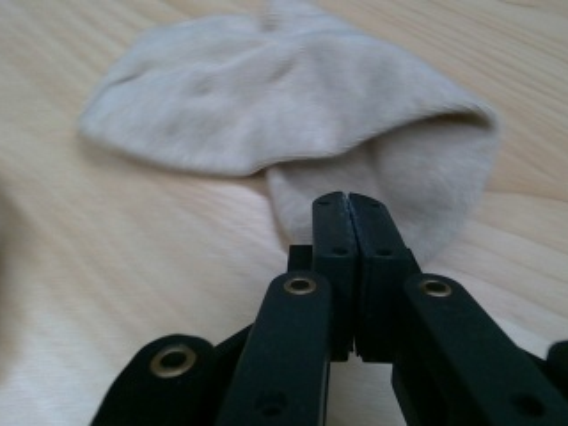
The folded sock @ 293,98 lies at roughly 4.5 inches from the camera.
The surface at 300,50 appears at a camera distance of 4.8 inches.
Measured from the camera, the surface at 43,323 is 4.1 inches away.
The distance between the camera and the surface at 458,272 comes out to 4.3 inches.
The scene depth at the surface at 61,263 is 4.4 inches.
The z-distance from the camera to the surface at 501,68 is 6.0 inches.
